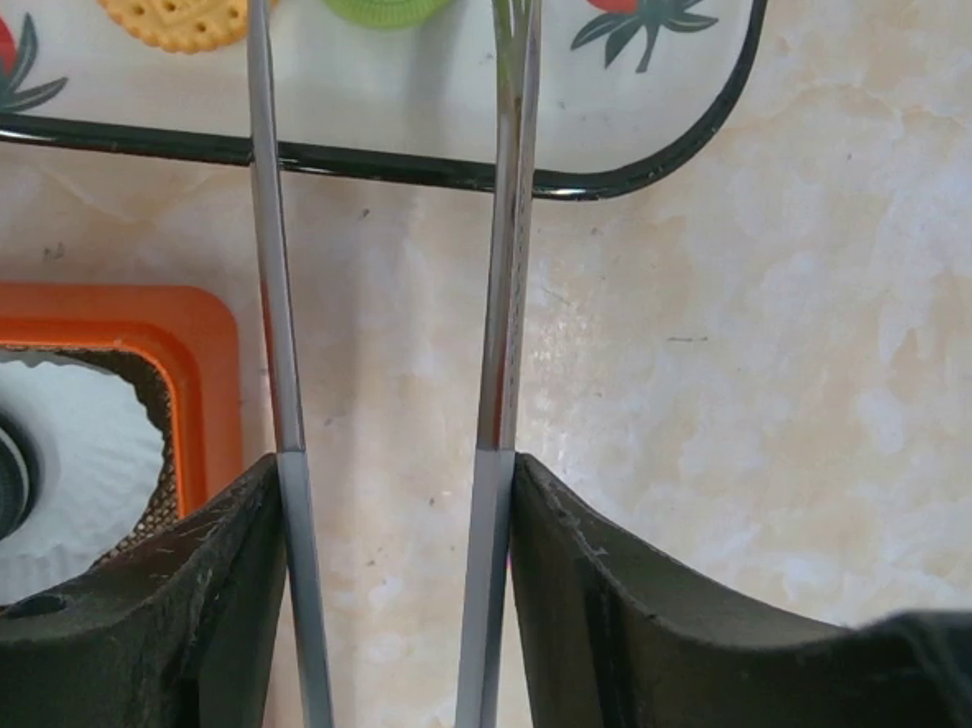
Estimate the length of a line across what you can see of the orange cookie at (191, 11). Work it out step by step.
True size ≈ 3.4 cm
Opposite edges: (106, 11), (245, 11)
Apparent size = 245 - 106 = 139 px
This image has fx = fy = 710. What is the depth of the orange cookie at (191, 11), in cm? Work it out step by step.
Depth = focal length · true size / apparent size = 710 · 3.4 / 139 = 17.4 cm
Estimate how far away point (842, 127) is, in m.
0.204
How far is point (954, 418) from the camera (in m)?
0.231
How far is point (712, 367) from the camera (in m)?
0.220
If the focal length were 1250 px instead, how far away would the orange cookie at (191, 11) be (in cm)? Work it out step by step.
Depth = focal length · true size / apparent size = 1250 · 3.4 / 139 = 30.6 cm
